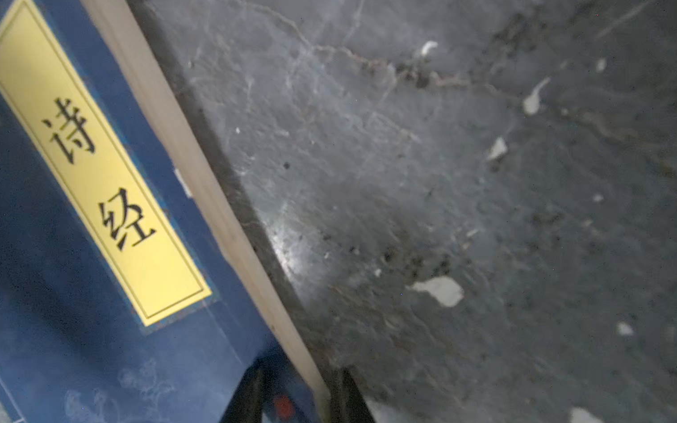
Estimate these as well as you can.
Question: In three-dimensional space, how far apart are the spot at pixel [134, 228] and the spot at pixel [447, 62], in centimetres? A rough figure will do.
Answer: 10 cm

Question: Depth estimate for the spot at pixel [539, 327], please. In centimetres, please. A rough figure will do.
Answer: 9 cm

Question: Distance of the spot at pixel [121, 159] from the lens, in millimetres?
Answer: 84 mm

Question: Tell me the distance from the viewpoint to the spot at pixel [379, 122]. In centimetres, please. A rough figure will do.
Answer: 8 cm

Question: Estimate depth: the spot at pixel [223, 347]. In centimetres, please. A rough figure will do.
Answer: 9 cm

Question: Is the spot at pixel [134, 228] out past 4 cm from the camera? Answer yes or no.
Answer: Yes

